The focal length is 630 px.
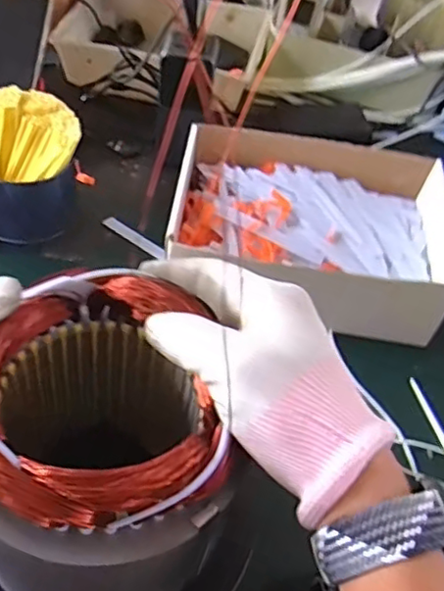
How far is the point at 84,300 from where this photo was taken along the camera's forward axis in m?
0.34

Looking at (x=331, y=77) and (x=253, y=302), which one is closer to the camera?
(x=253, y=302)

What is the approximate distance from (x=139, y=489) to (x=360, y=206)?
0.43 metres

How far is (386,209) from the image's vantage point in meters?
0.63

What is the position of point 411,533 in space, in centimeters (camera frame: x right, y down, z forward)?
(7.3, 9.3, 24.5)

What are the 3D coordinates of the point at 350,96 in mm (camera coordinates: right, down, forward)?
(158, -247, 811)

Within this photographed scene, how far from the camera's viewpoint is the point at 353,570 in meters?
0.25

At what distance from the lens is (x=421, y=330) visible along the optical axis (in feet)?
1.80

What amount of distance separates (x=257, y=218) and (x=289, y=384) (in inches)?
12.77

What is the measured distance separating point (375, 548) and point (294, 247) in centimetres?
34.8

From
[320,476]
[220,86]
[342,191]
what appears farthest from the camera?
[220,86]

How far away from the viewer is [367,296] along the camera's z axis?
1.761ft

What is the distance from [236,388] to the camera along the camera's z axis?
0.875ft

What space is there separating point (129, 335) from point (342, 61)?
22.76 inches

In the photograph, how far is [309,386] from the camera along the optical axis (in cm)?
26.6

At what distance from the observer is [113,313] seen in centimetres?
34.6

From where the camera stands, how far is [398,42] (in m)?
0.80

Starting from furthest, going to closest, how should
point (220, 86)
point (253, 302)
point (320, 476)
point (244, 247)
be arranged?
point (220, 86) > point (244, 247) > point (253, 302) > point (320, 476)

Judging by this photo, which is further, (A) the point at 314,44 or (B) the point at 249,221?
(A) the point at 314,44

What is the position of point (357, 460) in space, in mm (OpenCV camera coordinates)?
(54, 67, 255)

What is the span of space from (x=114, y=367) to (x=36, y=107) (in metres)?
0.31

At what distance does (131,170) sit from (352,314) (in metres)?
0.30

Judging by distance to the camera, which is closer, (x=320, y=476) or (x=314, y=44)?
(x=320, y=476)
